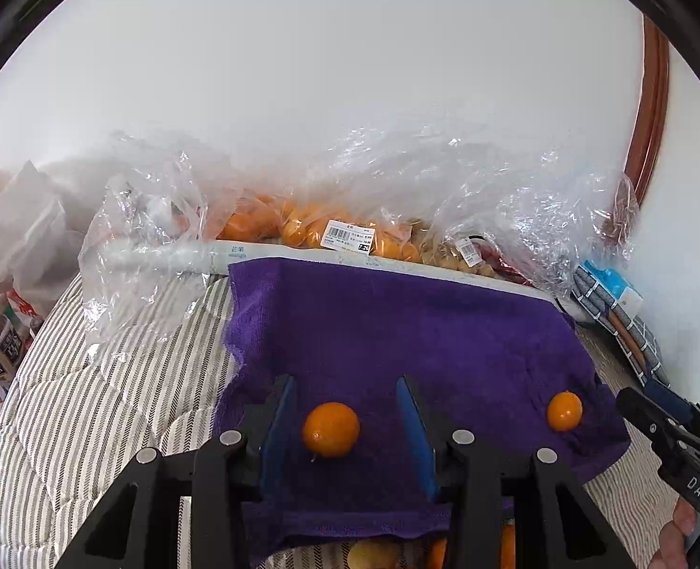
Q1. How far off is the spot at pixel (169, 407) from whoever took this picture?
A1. 0.154 meters

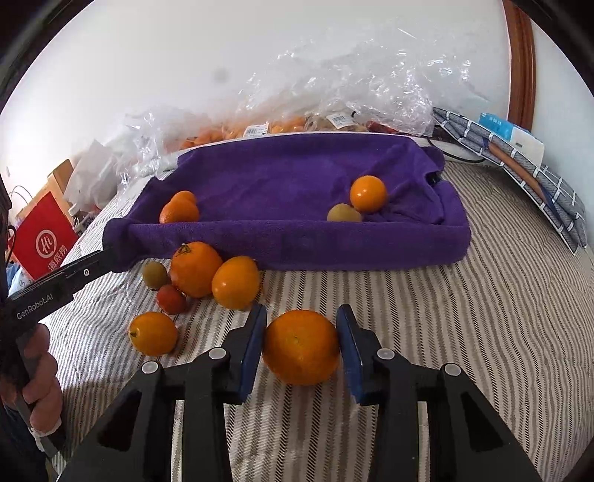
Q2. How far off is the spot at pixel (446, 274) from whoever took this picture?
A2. 0.153 meters

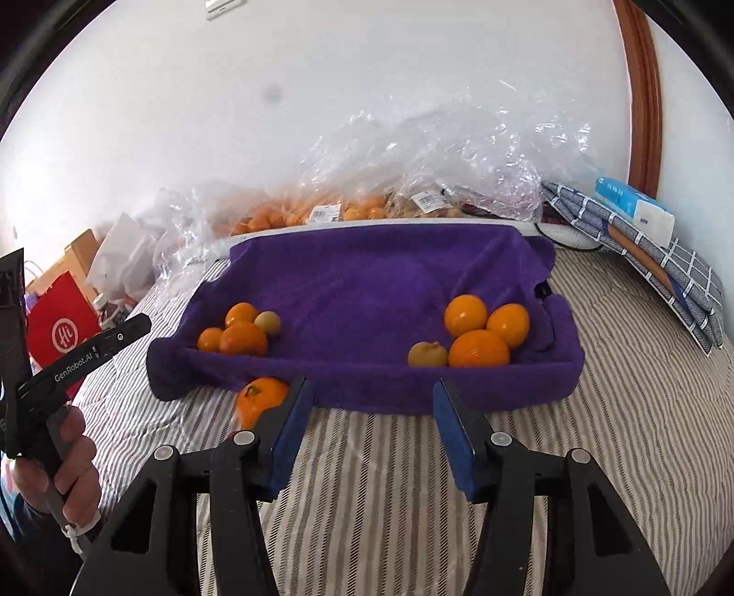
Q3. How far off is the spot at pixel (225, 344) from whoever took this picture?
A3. 0.199 meters

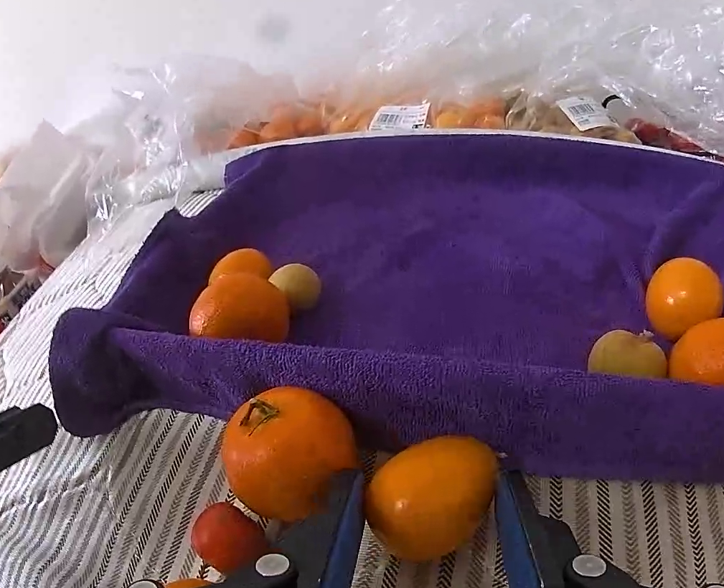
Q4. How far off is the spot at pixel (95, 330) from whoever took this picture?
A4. 0.170 meters

